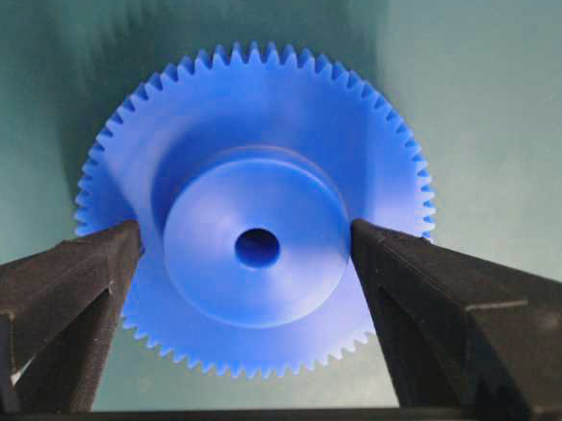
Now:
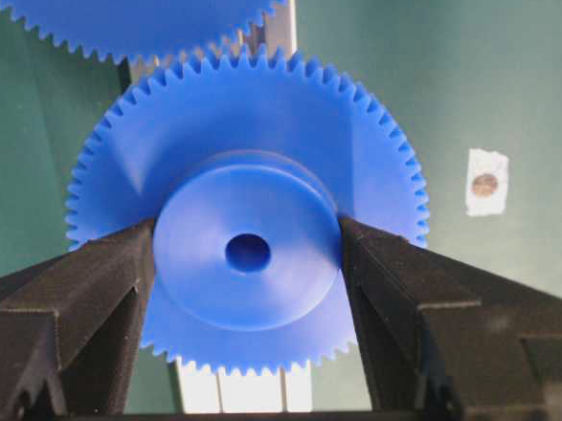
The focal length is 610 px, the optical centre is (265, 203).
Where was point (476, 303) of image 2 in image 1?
on the gripper
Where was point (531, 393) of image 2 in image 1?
on the gripper
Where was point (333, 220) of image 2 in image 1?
moved
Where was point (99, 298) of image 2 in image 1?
on the gripper
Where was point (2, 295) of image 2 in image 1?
on the gripper
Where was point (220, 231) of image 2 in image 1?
moved
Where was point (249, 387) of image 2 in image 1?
out of view
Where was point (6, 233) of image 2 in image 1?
out of view
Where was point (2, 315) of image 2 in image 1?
on the gripper
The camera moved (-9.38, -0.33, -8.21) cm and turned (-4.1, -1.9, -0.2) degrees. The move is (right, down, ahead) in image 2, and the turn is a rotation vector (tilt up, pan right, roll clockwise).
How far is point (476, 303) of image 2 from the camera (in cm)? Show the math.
Same point in image 1: it moves with the camera, so can't triangulate
Depth ~ 9.6 cm
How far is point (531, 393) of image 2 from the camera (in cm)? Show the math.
Same point in image 1: it moves with the camera, so can't triangulate
Depth ~ 7.2 cm
